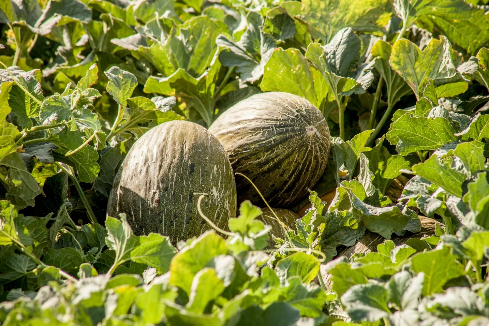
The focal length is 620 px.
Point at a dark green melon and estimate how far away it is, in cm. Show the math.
Pixel: (174, 182)
Opposite edges: (107, 207), (228, 162)
Size in pixels = sqrt((228 - 107)**2 + (207 - 162)**2) = 129 px
True size ~ 17.4 cm
Distance from the camera = focal length * true size / size in pixels = 620 * 17.4 / 129 = 83.6 cm
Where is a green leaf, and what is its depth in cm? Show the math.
Pixel: (186, 48)
Opposite edges: (155, 65), (220, 30)
Size in pixels = sqrt((220 - 155)**2 + (65 - 30)**2) = 74 px
True size ~ 12.9 cm
Distance from the camera = focal length * true size / size in pixels = 620 * 12.9 / 74 = 108.1 cm
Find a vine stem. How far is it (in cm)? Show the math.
Pixel: (80, 192)
Opposite edges: (56, 162), (96, 222)
Size in pixels = sqrt((96 - 56)**2 + (222 - 162)**2) = 72 px
True size ~ 9.9 cm
Distance from the camera = focal length * true size / size in pixels = 620 * 9.9 / 72 = 85.2 cm
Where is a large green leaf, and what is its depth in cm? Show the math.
Pixel: (189, 89)
Opposite edges: (146, 81), (214, 94)
Size in pixels = sqrt((214 - 146)**2 + (94 - 81)**2) = 69 px
True size ~ 11.6 cm
Distance from the camera = focal length * true size / size in pixels = 620 * 11.6 / 69 = 104.2 cm
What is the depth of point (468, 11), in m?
1.002
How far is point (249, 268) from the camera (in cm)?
62.7
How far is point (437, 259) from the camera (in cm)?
64.4
